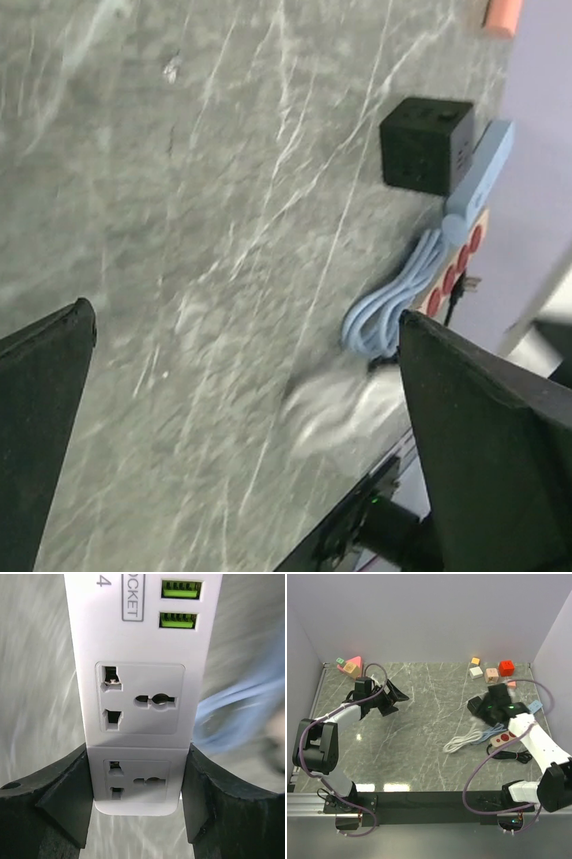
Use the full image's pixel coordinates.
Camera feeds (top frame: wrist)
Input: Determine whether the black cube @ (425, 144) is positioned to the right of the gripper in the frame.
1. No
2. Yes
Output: 2
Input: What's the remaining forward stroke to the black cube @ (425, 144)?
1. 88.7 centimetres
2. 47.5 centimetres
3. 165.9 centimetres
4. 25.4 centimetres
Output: 4
